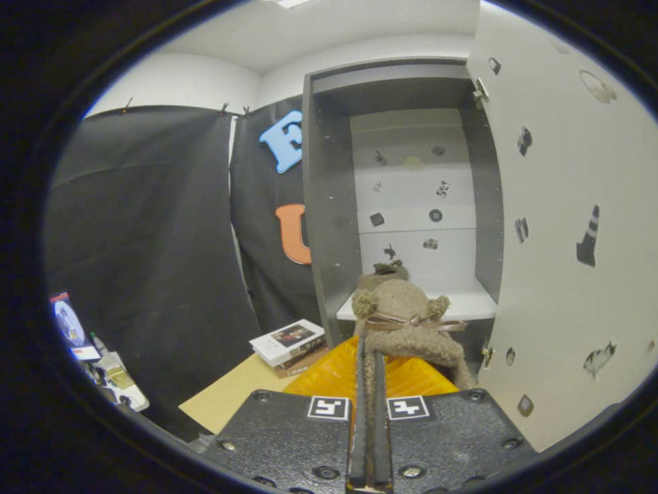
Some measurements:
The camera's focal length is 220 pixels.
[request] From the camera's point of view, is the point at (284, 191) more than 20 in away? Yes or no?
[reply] Yes.
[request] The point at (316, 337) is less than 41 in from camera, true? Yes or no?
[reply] Yes.
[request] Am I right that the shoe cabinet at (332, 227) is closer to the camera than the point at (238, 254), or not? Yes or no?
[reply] Yes.
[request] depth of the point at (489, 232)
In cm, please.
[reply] Depth: 40.6 cm.
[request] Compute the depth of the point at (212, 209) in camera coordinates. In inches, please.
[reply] The point at (212, 209) sits about 38.4 in away.
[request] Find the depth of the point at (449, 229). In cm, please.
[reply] About 55.1 cm from the camera.
